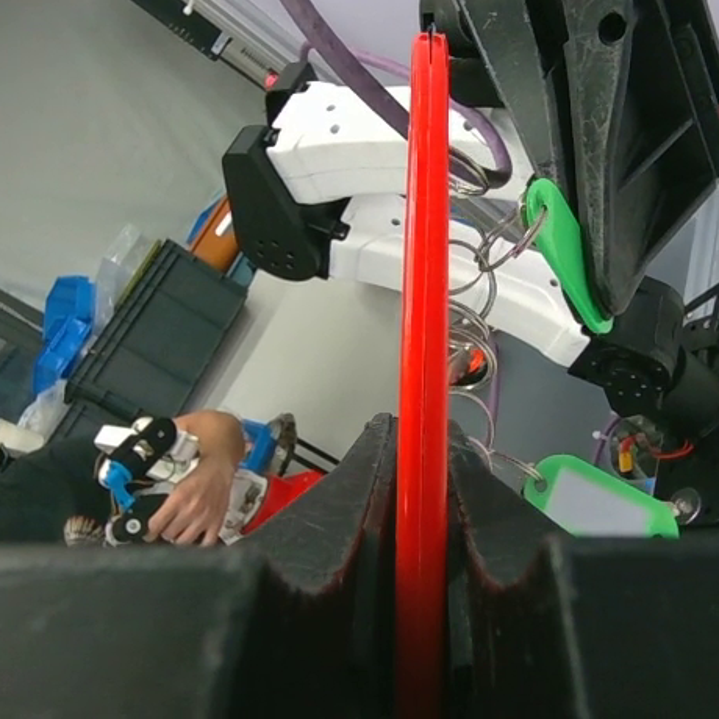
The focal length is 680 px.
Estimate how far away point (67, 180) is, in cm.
258.0
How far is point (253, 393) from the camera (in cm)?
240.6
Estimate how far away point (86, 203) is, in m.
2.596
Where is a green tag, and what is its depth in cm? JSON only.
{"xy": [558, 243], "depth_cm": 19.0}
